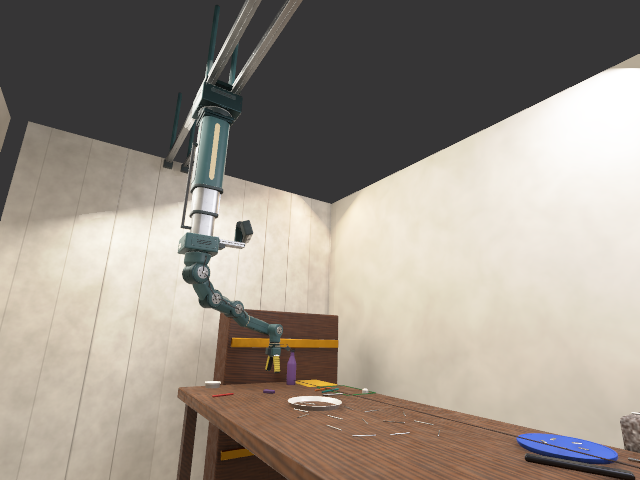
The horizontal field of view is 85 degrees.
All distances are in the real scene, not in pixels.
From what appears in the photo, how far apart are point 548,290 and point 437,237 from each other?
83.6 centimetres

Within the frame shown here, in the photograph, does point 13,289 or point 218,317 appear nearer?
point 13,289

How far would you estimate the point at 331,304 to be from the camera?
357.5cm

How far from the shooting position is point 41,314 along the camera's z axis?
7.634 ft

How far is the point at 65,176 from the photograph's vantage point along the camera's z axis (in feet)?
8.390

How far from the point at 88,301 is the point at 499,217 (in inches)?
112.17

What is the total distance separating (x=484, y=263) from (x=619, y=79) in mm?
1178

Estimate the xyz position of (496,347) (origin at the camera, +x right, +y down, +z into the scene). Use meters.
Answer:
(1.056, 0.643, 2.095)

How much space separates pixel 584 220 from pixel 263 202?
2.520 meters

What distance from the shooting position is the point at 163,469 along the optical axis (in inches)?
99.64

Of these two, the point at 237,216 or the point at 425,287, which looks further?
the point at 237,216

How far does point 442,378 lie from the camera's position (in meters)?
2.364

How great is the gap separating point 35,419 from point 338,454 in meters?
2.266

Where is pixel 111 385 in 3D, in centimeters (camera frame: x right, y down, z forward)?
(-146.4, 102.1, 246.0)

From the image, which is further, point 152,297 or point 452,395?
point 152,297

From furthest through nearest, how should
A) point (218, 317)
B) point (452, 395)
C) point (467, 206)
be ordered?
point (218, 317)
point (467, 206)
point (452, 395)

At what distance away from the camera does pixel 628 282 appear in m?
1.633

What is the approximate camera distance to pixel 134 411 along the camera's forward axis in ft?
8.215

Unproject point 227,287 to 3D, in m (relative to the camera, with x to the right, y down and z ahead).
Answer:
(-0.807, 0.414, 3.057)

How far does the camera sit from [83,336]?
2.428 m

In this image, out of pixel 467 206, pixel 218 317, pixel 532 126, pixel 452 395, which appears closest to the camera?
pixel 532 126

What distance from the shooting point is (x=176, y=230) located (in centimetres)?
291.5

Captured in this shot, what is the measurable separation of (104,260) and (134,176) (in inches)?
27.88
